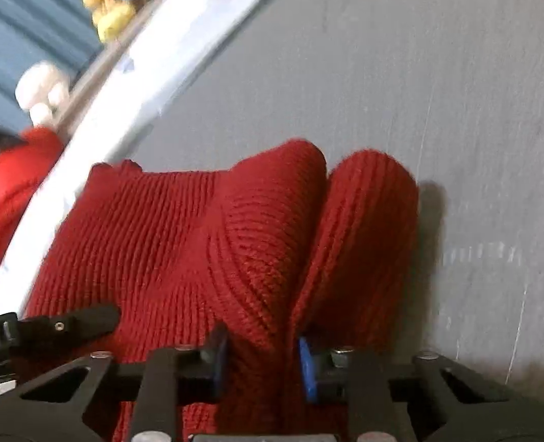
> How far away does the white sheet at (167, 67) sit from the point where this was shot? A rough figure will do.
Approx. 0.79 m
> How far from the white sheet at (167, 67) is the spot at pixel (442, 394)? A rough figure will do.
Approx. 0.86 m
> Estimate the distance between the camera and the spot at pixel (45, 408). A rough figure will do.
Approx. 0.06 m
